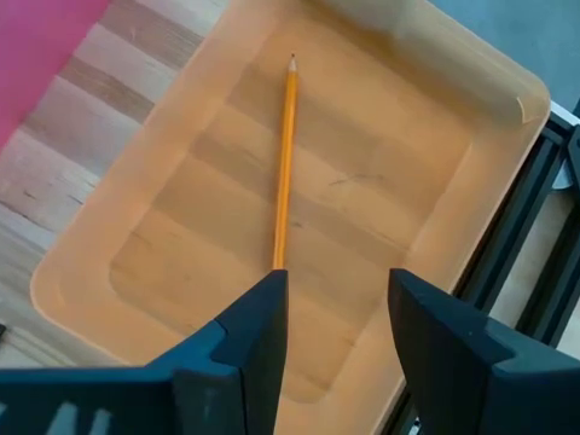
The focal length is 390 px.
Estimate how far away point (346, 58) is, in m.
0.283
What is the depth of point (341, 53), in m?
0.283
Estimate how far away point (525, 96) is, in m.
0.241
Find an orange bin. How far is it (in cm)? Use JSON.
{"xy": [480, 133], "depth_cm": 28.9}
